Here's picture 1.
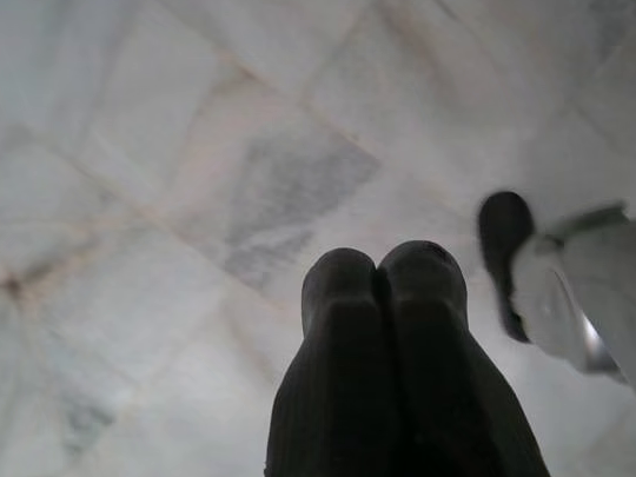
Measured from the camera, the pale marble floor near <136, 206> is 0.684 m away.
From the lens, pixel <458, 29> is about 0.585 m away.
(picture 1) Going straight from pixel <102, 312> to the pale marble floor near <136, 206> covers 0.168 m.
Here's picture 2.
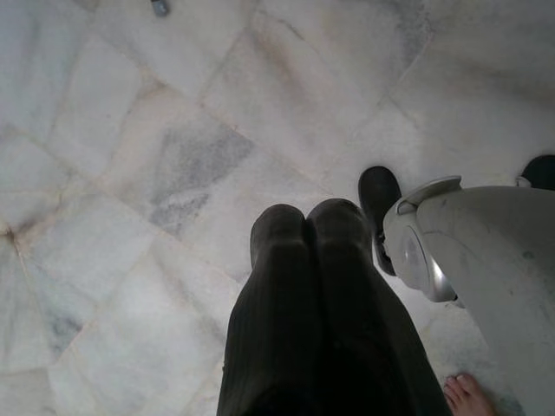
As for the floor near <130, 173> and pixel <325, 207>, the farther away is the floor near <130, 173>.
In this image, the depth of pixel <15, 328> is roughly 0.796 m.
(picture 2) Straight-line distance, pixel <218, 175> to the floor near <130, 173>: 0.182 m.
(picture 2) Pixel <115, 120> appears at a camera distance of 0.675 m.
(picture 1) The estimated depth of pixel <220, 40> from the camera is 0.640 m.
